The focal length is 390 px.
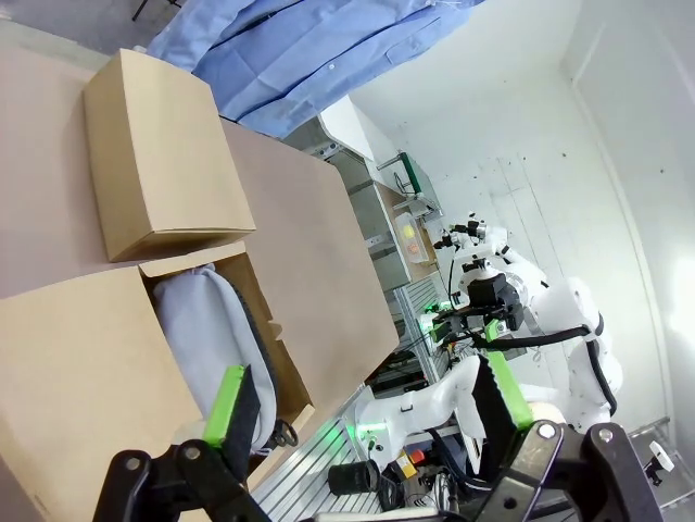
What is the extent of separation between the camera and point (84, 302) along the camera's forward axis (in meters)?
0.25

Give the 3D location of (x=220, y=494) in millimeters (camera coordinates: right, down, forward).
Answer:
(-30, 53, 78)

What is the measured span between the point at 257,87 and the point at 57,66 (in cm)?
45.3

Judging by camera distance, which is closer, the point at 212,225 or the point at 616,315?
the point at 212,225

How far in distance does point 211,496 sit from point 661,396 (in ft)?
13.09

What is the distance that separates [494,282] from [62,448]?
575 mm

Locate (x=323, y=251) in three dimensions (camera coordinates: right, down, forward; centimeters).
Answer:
(-5.7, -3.5, 91.4)

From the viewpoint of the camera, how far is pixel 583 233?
2917mm

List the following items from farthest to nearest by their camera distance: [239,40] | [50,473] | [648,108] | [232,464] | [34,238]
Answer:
[648,108] > [239,40] > [34,238] > [50,473] > [232,464]

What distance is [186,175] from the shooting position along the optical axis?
418 millimetres

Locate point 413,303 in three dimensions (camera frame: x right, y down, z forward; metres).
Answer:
(0.345, 0.196, 2.052)

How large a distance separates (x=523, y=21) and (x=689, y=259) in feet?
6.94

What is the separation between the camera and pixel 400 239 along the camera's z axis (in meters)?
2.03

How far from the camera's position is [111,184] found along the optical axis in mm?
367

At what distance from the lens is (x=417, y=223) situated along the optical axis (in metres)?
2.34

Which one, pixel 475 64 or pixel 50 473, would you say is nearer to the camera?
pixel 50 473

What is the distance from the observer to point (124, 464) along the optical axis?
8.4 cm

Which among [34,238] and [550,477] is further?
[34,238]

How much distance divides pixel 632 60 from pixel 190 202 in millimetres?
3099

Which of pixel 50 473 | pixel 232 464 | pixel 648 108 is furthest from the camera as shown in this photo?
pixel 648 108

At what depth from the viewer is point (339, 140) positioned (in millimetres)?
1430

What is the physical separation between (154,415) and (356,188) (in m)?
2.67

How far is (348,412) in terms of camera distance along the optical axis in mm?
1010
